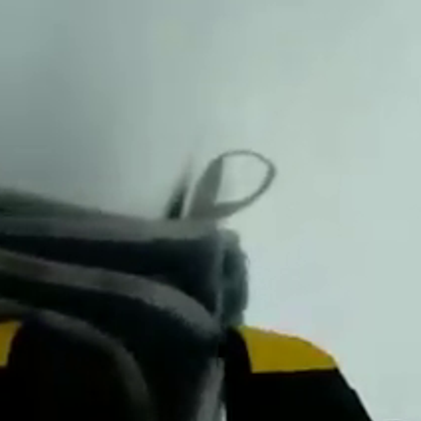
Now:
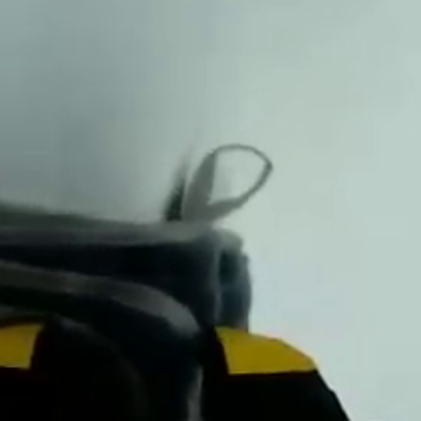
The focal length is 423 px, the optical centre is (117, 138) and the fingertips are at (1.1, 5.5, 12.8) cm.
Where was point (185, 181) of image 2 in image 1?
[189, 182]
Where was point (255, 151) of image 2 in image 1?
[260, 157]
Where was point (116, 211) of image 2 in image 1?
[118, 207]
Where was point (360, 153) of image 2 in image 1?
[356, 163]
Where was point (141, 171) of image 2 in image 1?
[143, 170]
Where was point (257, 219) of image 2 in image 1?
[257, 220]
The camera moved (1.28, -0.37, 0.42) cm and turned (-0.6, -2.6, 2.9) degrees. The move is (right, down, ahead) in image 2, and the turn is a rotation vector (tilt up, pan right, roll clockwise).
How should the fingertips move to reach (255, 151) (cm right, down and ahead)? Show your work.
Match in image 1: (260, 157)
Lens distortion: small
Corrected for the turn = (260, 157) rotated by (0.6, 2.6, -2.9) degrees = (282, 145)
Shift in x = 282 − 255 = 27 px
Pixels from centre = 282 − 117 = 165 px
Depth = (focal length × move right − pixels from centre × move ahead) / shift = (423 × 1.28 − 165 × 0.42) / 27 = (541.44 − 69.3) / 27 = 472.14 / 27 = 17.5 cm
Right of the camera ≈ 5.9 cm
Down from the camera ≈ 0.6 cm
From the fingertips = (right, down, depth) − fingertips = (5.9, 0.6, 17.5) − (1.1, 5.5, 12.8) = (4.8, -4.9, 4.7) cm
Between the fingers? no
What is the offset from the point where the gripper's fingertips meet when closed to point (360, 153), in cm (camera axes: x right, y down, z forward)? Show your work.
Match in image 1: (356, 163)
Lens distortion: noticeable, but triangulation still works here
Corrected for the turn = (356, 163) rotated by (0.6, 2.6, -2.9) degrees = (383, 146)
Shift in x = 383 − 360 = 23 px
Pixels from centre = 383 − 117 = 266 px
Depth = (focal length × move right − pixels from centre × move ahead) / shift = (423 × 1.28 − 266 × 0.42) / 23 = (541.44 − 111.72) / 23 = 429.72 / 23 = 18.7 cm
Right of the camera ≈ 12.2 cm
Down from the camera ≈ 0.8 cm
From the fingertips = (right, down, depth) − fingertips = (12.2, 0.8, 18.7) − (1.1, 5.5, 12.8) = (11.1, -4.7, 5.9) cm
Between the fingers? no
